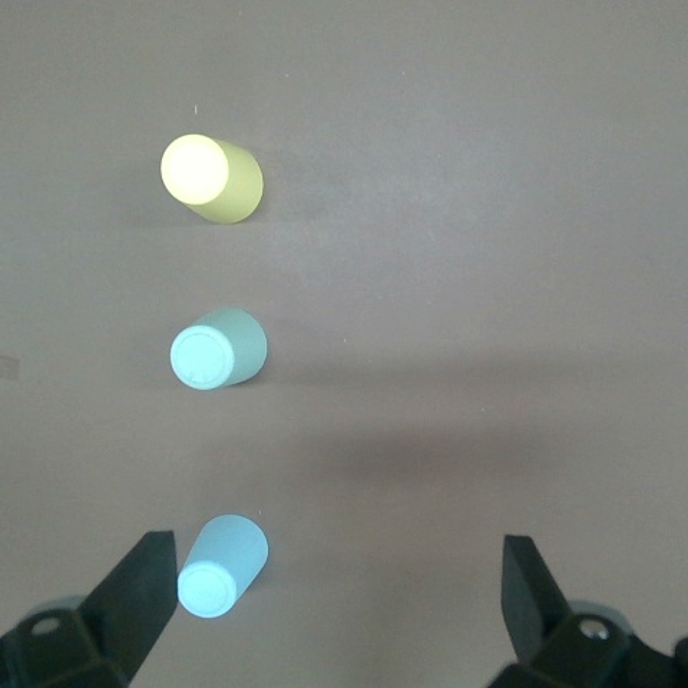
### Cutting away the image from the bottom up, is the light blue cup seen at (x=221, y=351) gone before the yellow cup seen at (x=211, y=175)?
yes

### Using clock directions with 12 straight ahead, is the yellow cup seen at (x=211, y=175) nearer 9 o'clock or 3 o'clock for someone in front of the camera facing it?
3 o'clock

